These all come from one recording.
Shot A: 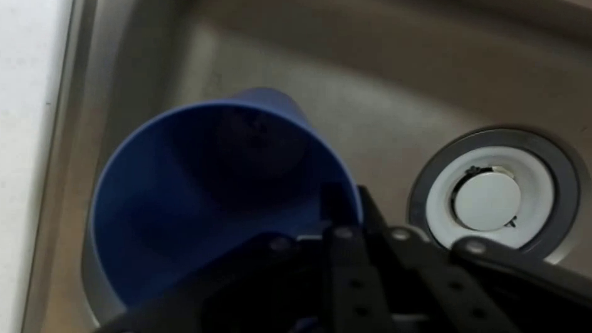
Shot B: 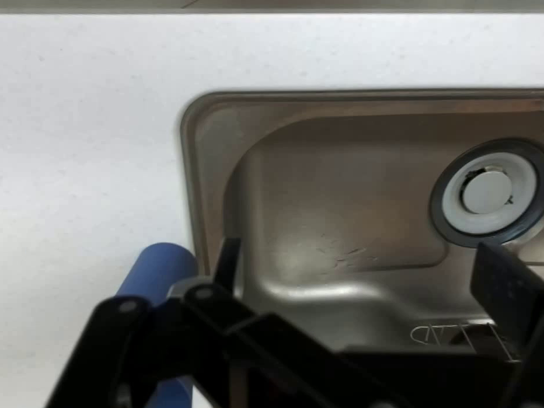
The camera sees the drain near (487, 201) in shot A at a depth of 0.56 meters.
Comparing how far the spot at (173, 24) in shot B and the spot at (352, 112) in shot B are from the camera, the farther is the spot at (352, 112) in shot B.
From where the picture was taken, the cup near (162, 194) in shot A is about 0.19 meters away.
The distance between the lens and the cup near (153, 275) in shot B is 0.36 meters.
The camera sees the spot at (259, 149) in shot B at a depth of 0.56 meters.
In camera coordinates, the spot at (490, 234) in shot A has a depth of 0.58 meters.
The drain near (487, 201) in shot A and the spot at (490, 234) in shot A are 0.05 meters apart.
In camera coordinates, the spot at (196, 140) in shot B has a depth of 0.37 meters.
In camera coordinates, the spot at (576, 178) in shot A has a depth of 0.54 meters.
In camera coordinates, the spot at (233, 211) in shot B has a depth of 0.56 meters.
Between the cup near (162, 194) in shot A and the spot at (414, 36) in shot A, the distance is 0.34 meters.
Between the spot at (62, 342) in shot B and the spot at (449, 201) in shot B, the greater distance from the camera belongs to the spot at (449, 201) in shot B.
